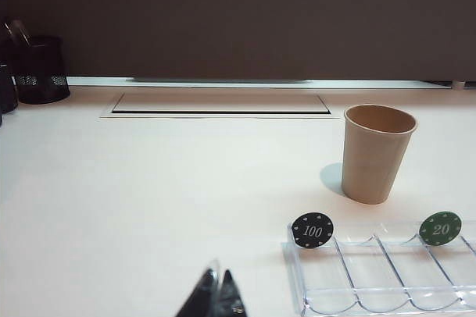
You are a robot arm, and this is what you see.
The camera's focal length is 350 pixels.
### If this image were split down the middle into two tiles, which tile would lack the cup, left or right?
left

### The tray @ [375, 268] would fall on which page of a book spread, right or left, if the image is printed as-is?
right

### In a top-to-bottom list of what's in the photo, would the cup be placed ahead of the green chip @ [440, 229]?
yes

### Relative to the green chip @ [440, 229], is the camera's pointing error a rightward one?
no

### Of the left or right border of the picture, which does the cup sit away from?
left

